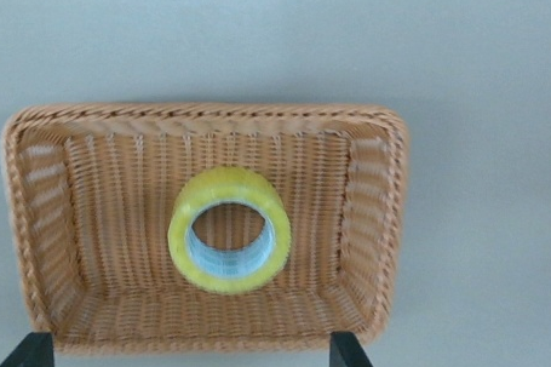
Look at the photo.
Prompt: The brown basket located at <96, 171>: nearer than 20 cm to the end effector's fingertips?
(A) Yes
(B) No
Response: B

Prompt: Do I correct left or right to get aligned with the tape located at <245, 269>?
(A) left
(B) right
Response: B

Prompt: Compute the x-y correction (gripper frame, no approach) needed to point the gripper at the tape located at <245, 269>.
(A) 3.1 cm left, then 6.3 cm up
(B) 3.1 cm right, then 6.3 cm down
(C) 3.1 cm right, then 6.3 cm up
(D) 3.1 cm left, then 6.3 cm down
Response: B

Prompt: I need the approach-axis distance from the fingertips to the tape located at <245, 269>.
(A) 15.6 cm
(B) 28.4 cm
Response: B

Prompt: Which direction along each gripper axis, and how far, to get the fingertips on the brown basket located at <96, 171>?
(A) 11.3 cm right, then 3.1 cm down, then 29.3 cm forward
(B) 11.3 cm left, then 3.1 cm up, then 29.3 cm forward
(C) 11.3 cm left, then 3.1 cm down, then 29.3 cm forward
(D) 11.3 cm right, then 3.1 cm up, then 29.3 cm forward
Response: B

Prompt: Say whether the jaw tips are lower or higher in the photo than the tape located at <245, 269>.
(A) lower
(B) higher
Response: A

